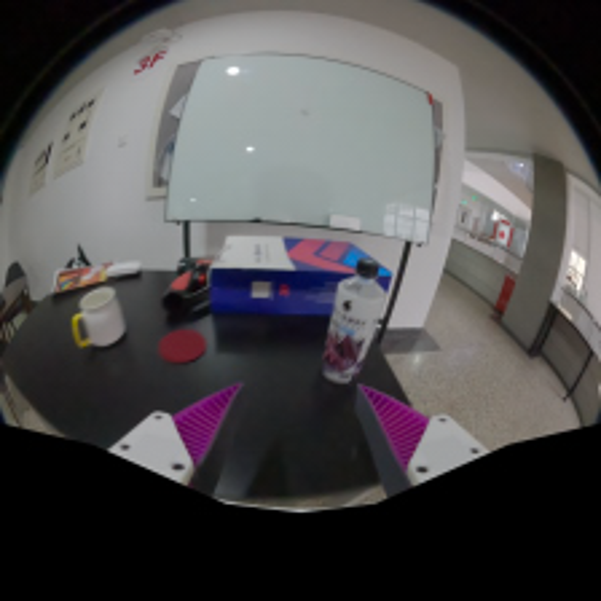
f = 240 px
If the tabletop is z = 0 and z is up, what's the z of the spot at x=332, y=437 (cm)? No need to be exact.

0 cm.

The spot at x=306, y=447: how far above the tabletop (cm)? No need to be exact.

0 cm.

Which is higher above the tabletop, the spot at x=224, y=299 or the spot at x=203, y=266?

The spot at x=203, y=266.

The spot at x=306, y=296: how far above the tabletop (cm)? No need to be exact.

4 cm.

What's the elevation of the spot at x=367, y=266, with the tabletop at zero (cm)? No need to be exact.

19 cm.

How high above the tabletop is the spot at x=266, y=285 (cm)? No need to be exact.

6 cm.

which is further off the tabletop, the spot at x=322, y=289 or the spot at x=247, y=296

The spot at x=322, y=289.

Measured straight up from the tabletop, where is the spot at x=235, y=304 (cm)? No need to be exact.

2 cm.

